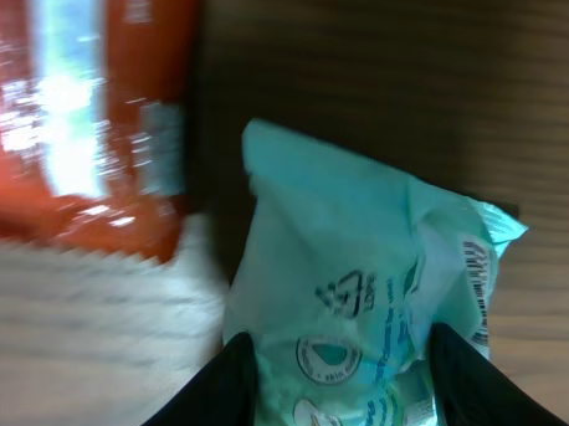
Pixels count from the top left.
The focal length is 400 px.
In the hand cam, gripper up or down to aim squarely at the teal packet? Move up in the image.
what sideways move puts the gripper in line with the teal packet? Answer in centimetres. About 0.9 centimetres right, I think.
